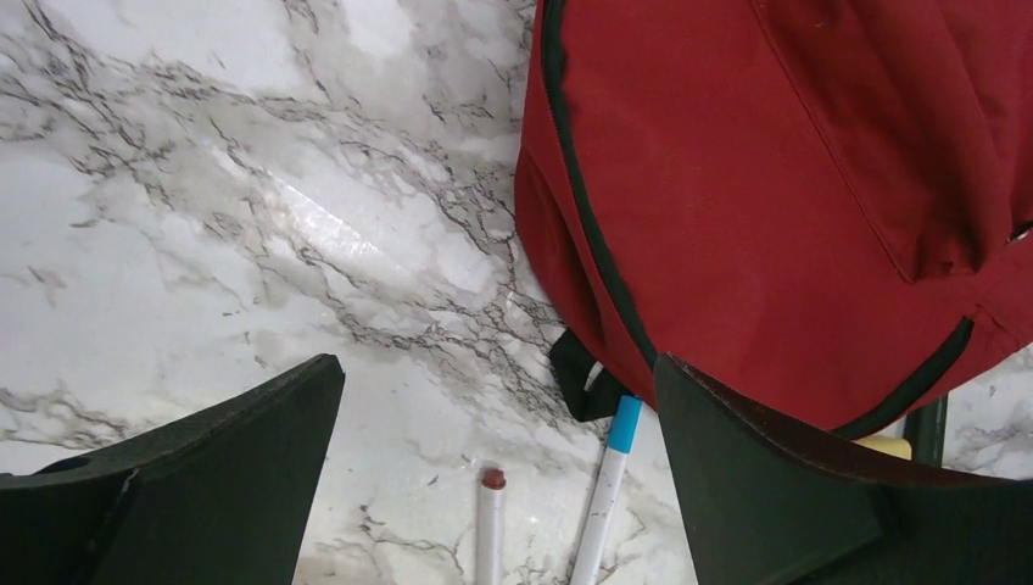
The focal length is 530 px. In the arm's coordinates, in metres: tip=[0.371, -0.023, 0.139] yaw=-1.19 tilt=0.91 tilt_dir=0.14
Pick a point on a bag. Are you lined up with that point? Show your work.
Bag: pixel (776, 161)
Going straight down, the gripper lands at: (433, 337)
Error right in the image ≈ 0.171 m
Error up in the image ≈ 0.090 m
Image right, in the arm's axes = (cos(yaw), sin(yaw)) = (cos(-1.19), sin(-1.19)) = (0.372, -0.928)
Image up, in the arm's axes = (-sin(yaw), cos(yaw)) = (0.928, 0.372)
Move = error right × image right + error up × image up = 0.171 × (0.372, -0.928) + 0.090 × (0.928, 0.372) = (0.147, -0.125) m
New position = tip + move = (0.371, -0.023) + (0.147, -0.125) = (0.518, -0.148) m
Distance to move = √(0.147² + (-0.125)²) = 0.193 m
Lined up (within 0.02 m)? 0.193 ≥ 0.02, so no
